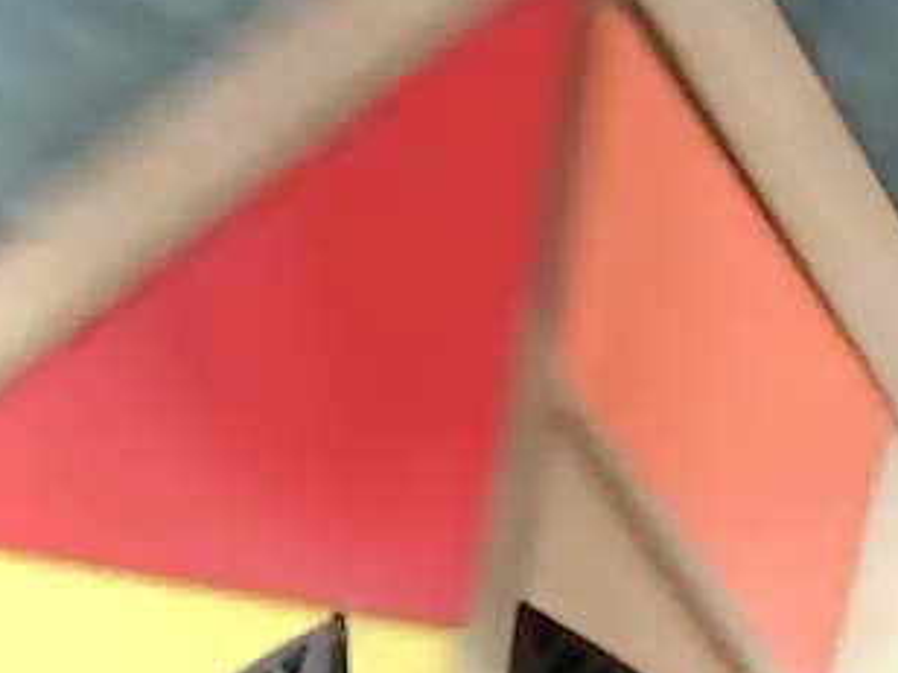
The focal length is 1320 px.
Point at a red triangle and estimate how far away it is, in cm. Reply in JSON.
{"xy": [281, 420], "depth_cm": 13.4}
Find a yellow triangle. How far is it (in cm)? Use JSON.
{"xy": [74, 656], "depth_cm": 14.4}
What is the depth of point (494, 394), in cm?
13.2
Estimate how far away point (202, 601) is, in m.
0.141
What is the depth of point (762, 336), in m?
0.131
